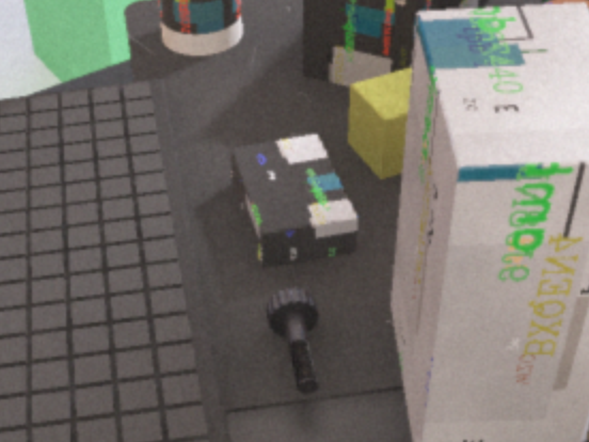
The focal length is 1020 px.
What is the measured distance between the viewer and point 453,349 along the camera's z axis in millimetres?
375

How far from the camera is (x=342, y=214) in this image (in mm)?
516

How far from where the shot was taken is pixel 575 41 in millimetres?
382

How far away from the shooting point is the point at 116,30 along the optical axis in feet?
6.600

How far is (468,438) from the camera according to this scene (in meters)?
0.408

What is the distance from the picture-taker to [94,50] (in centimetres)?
210.2

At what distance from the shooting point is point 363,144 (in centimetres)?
58.6

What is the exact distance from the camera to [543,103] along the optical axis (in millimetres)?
352

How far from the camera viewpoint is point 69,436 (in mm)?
413
